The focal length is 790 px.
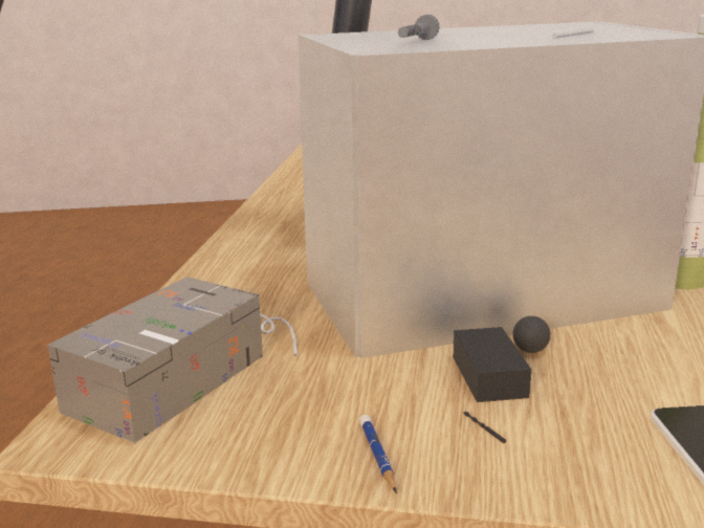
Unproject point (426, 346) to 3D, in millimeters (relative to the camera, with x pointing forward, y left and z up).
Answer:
(795, -75, -82)

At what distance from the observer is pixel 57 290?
9.080 ft

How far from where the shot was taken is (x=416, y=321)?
78.1 cm

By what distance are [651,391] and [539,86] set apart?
29.4 cm

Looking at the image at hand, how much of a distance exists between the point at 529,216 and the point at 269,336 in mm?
290

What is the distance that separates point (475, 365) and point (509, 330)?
0.13 metres

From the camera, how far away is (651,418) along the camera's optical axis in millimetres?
667

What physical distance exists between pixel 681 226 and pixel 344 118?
0.38 metres

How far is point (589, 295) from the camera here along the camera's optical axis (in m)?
0.83

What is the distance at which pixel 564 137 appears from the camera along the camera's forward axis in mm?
758

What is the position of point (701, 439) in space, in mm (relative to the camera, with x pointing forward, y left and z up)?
(628, -276, -138)

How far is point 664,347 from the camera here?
791 mm

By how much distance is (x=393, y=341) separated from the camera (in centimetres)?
78.1

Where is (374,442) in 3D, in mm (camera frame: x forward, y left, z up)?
(628, -18, -141)

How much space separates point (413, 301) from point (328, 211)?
0.426 ft

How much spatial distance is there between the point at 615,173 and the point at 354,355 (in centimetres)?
31.5

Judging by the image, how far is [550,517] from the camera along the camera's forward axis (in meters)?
0.56

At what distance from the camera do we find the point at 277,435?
2.150ft
